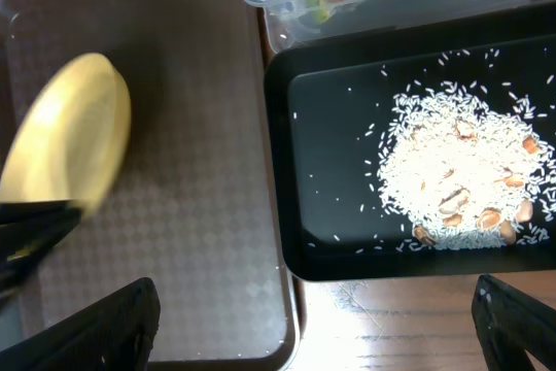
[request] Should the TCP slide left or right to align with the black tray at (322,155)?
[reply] Right
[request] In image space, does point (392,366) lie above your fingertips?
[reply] No
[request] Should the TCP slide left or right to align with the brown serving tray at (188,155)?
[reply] Left
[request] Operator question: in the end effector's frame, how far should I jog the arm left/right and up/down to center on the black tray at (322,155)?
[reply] Right by 1.1 centimeters, then down by 2.9 centimeters
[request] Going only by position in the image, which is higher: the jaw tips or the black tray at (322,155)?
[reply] The black tray at (322,155)
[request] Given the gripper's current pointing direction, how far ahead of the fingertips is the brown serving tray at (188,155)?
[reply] Around 23.2 centimeters
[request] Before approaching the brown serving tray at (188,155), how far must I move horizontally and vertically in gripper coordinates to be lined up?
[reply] Left by 11.7 centimeters, then down by 3.7 centimeters
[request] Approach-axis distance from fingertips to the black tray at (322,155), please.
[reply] Around 21.1 centimeters
